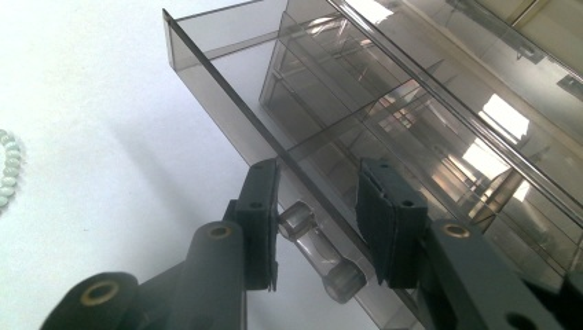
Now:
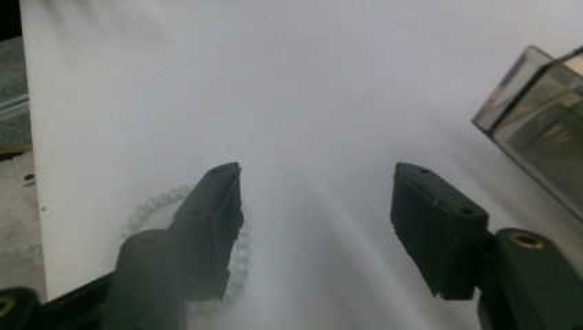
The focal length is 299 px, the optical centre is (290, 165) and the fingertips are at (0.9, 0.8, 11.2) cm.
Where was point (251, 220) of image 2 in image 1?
[25, 156]
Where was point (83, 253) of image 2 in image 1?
out of view
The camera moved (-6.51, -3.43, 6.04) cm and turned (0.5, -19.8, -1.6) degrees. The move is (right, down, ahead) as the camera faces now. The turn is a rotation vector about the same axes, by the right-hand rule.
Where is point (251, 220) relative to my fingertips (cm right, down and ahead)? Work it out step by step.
Same point in image 1: (25, 156)
Lens distortion: small
With the camera's turn undone = (25, 156) rotated by (-0.5, 19.8, 1.6) degrees = (171, 155)
Disparity in x = 171 - 251 = -80 px
Pixels from centre = 171 - 290 = -119 px
Depth = (focal length * move right - pixels from centre * move ahead) / disparity = (299 * (-6.51) - (-119) * 6.04) / (-80) = (-1946.49 - (-718.76)) / (-80) = -1227.73 / (-80) = 15.3 cm
Right of the camera = (x - centre x) * depth / focal length = (251 - 290) * 15.3 / 299 = -2.0 cm
Down from the camera = (y - centre y) * depth / focal length = (220 - 165) * 15.3 / 299 = 2.8 cm
Offset = (right, down, depth) - fingertips = (-2.0, 2.8, 15.3) - (0.9, 0.8, 11.2) = (-2.9, 2.0, 4.1) cm
Would closing now pinch that exact spot? no
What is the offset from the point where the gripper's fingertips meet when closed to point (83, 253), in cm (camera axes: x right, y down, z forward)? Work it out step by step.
Same point in image 1: out of view, so can't triangulate
Depth by eye ≈ 14.5 cm
Right of the camera = (x - centre x) * depth / focal length = (83 - 290) * 14.5 / 299 = -10.0 cm
Down from the camera = (y - centre y) * depth / focal length = (253 - 165) * 14.5 / 299 = 4.3 cm
Offset = (right, down, depth) - fingertips = (-10.0, 4.3, 14.5) - (0.9, 0.8, 11.2) = (-10.9, 3.5, 3.3) cm
Would closing now pinch that exact spot? no
